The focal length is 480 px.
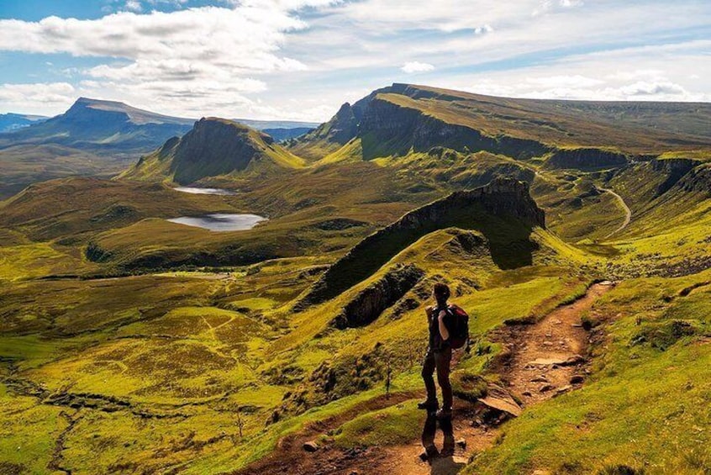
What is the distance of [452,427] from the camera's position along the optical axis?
960 inches

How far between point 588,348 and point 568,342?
2360 millimetres

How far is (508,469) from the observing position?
61.4 feet

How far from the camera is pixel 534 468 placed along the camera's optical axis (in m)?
18.5

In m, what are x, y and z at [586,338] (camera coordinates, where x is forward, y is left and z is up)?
(38.09, -18.42, -8.05)

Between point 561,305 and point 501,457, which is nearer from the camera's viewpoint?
point 501,457

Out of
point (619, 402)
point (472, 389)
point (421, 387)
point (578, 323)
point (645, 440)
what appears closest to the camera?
point (645, 440)

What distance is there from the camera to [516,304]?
54.4 m

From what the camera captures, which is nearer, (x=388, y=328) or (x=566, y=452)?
(x=566, y=452)

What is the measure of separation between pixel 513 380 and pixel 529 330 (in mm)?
11117

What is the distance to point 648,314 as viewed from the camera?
35688 mm

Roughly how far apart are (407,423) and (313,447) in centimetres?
537

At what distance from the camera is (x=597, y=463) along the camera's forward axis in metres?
17.1

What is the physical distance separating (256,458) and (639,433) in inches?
771

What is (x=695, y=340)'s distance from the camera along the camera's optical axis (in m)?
29.1

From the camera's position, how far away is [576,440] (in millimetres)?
20000

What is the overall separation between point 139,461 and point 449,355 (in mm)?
76475

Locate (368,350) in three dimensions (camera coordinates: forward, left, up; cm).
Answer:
(6025, -165, -1433)

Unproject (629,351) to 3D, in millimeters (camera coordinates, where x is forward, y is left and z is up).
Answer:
(31016, -17786, -7431)

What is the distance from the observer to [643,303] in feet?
136

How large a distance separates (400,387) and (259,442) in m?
10.6

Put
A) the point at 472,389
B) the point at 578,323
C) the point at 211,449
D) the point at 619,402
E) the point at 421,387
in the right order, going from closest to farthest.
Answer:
the point at 619,402
the point at 472,389
the point at 421,387
the point at 578,323
the point at 211,449

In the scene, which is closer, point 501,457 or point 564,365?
point 501,457
